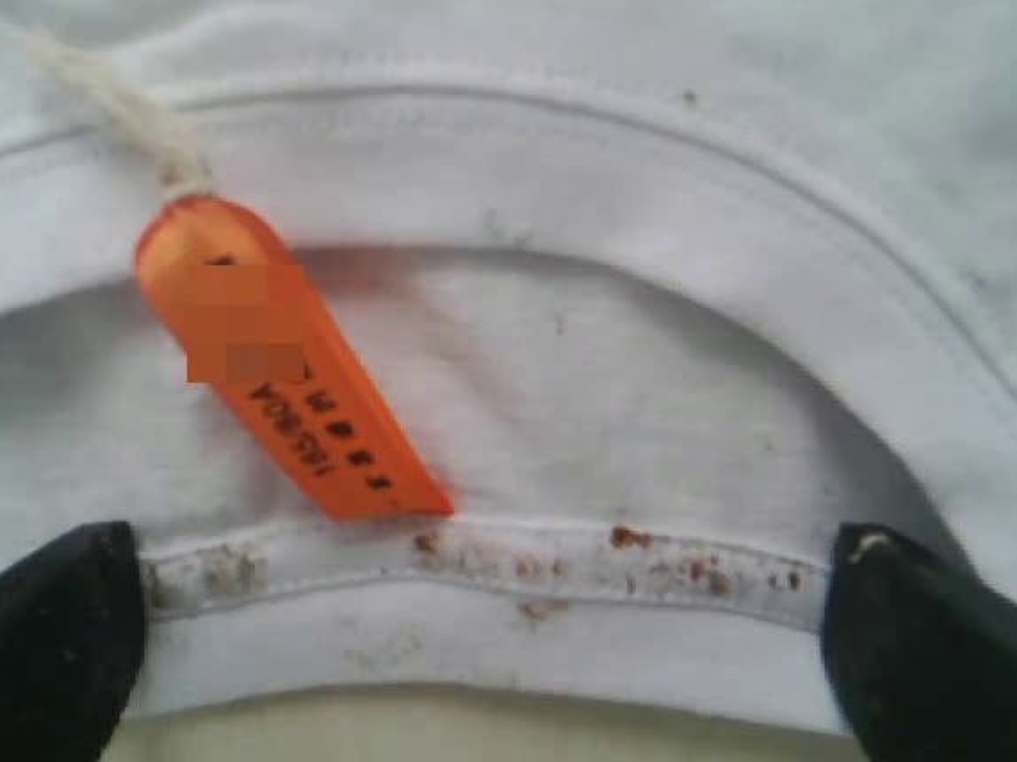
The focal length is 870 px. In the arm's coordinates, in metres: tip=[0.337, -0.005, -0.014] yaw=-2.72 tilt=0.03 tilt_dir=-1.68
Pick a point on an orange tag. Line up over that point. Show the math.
Orange tag: pixel (289, 367)
Going straight down, the gripper lands at: (490, 568)
Offset right in the image: about -0.025 m
Offset up in the image: about 0.033 m
Image right, in the arm's axes = (cos(yaw), sin(yaw)) = (cos(-2.72), sin(-2.72)) = (-0.912, -0.409)
Image up, in the arm's axes = (-sin(yaw), cos(yaw)) = (0.409, -0.912)
Move = offset right * image right + offset up * image up = -0.025 * (-0.912, -0.409) + 0.033 * (0.409, -0.912) = (0.036, -0.020) m
Goal = tip + move = (0.337, -0.005) + (0.036, -0.020) = (0.373, -0.025) m
Length of the move = sqrt(0.036^2 + (-0.020)^2) = 0.041 m
Lined up before the move (within 0.02 m)? 0.041 >= 0.02, so no
